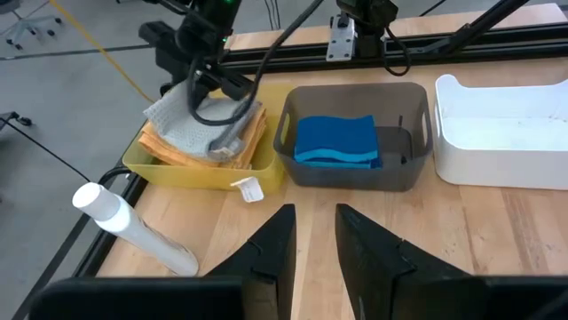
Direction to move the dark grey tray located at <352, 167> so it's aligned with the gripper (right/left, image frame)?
Left.

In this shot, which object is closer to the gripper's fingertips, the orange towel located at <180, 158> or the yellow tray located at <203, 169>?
The yellow tray.

